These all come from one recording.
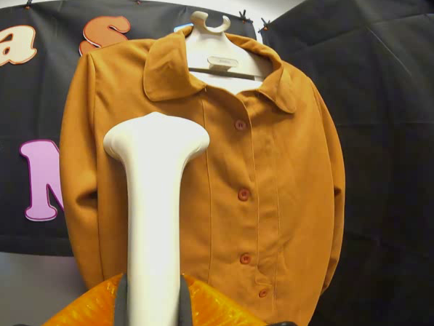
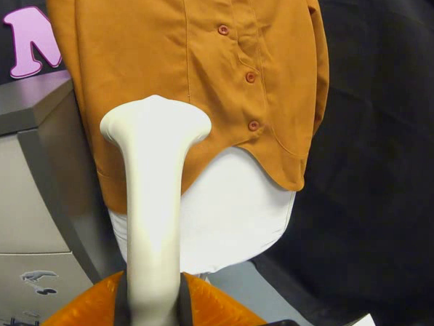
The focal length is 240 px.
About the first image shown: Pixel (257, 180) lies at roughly 31.7 cm from the camera.
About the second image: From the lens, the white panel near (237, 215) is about 42.0 cm away.
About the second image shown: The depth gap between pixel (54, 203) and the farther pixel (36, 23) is 31.0 cm.
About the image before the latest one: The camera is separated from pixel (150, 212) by 12.8 cm.
